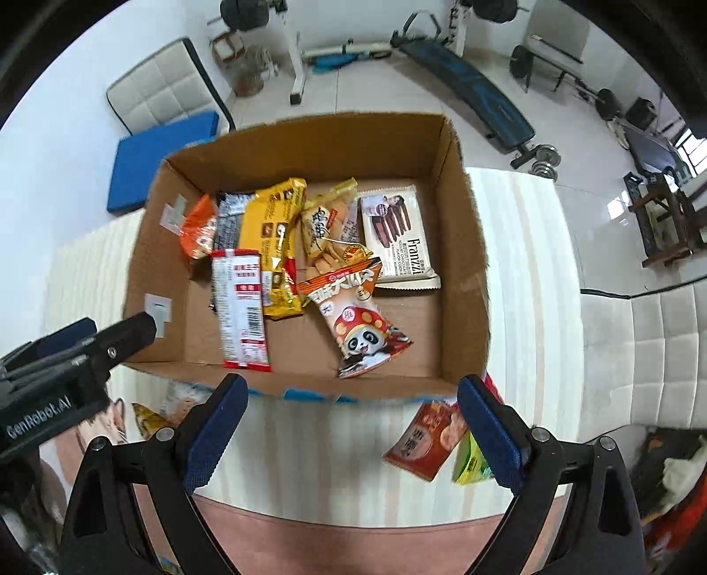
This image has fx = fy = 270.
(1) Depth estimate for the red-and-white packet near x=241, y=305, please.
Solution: 26.3 cm.
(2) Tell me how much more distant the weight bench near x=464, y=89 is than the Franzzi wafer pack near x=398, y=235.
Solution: 69.9 cm.
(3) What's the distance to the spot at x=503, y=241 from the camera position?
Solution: 29.0 cm.
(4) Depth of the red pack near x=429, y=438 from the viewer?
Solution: 25.4 cm.
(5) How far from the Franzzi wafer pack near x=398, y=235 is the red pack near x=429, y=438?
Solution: 21.3 cm.
